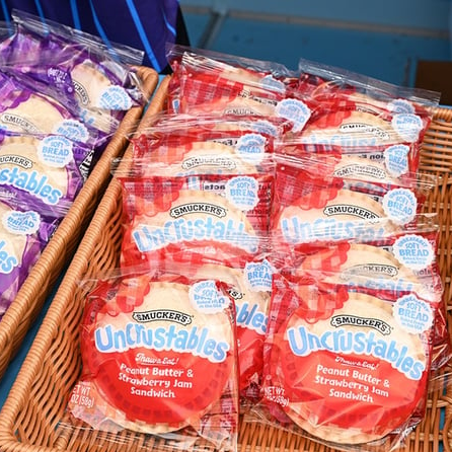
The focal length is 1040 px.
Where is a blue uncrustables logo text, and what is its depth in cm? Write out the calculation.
Location: (357, 347)
Opposite edges: (286, 332), (424, 363)
Apparent size = sqrt((424 - 286)^2 + (363 - 332)^2) = 141 px
Real size ≈ 9.4 cm
Depth = focal length * real size / apparent size = 1040 * 9.4 / 141 = 69.3 cm
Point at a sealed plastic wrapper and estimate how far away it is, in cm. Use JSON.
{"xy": [161, 363], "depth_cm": 68.3}
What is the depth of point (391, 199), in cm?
76.4
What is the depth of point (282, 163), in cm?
78.7
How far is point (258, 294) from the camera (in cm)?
73.4
